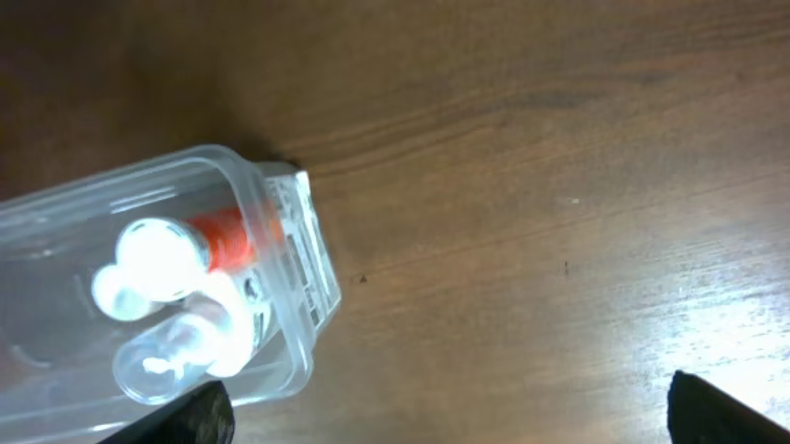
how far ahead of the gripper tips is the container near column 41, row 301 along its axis Looks like 22.6 cm.
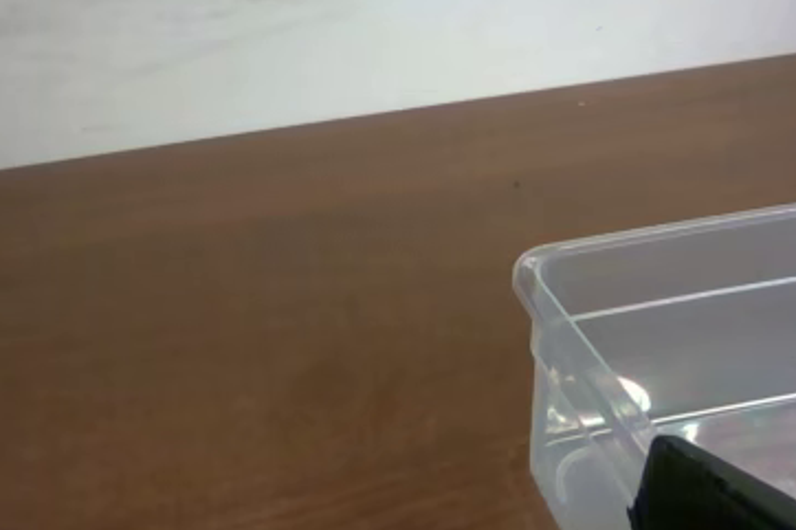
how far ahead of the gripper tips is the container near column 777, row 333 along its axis Looks like 17.8 cm.
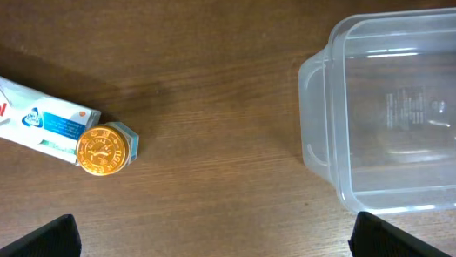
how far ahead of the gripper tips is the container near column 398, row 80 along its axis Looks like 20.8 cm.
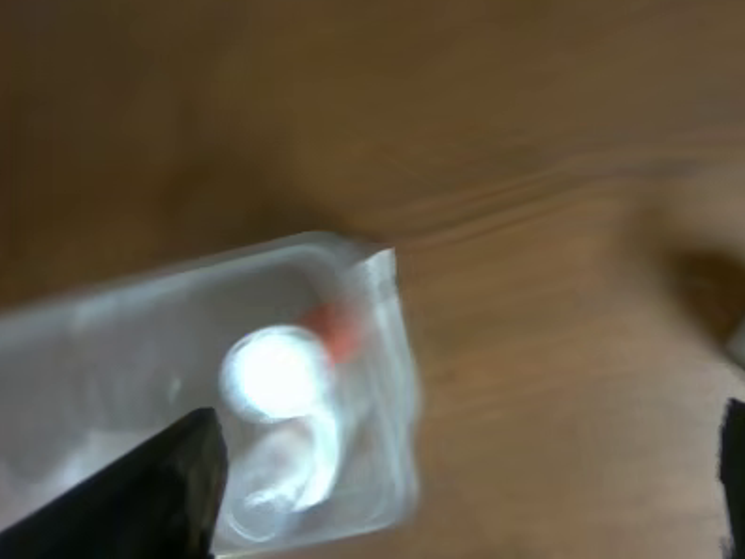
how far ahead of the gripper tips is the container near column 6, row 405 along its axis Looks like 23.2 cm.
